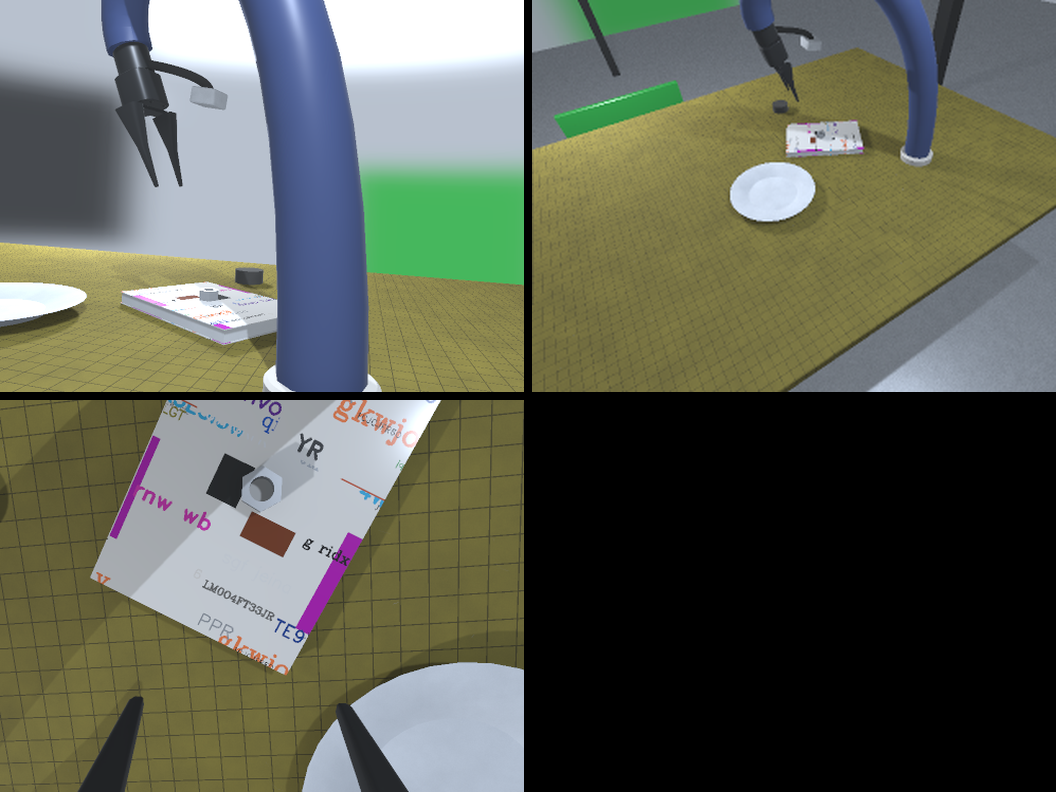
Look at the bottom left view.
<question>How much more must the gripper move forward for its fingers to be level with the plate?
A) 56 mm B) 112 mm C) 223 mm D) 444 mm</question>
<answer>B</answer>
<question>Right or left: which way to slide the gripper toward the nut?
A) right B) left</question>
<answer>A</answer>
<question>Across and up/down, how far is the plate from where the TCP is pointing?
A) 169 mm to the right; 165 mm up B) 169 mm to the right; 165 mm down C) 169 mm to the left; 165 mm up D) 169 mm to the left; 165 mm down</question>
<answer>B</answer>
